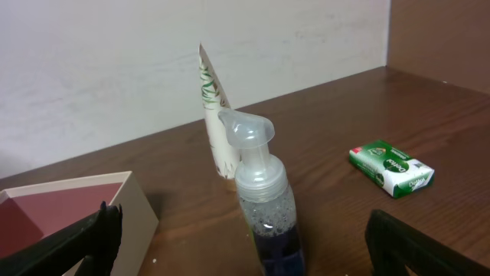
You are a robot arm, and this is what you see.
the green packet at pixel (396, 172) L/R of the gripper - Right
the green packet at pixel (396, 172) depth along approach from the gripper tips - 18.4 cm
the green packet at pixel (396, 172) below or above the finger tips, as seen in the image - Above
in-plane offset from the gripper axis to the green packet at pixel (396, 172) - Right by 18.6 cm, then down by 9.2 cm
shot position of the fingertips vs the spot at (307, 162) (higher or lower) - Lower
